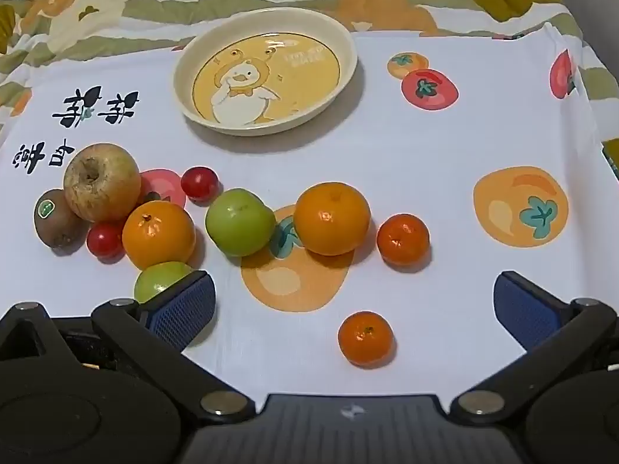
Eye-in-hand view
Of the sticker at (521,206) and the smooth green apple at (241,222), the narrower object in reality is the smooth green apple.
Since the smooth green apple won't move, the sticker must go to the left in the image to meet it.
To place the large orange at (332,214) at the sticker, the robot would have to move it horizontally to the right in the image.
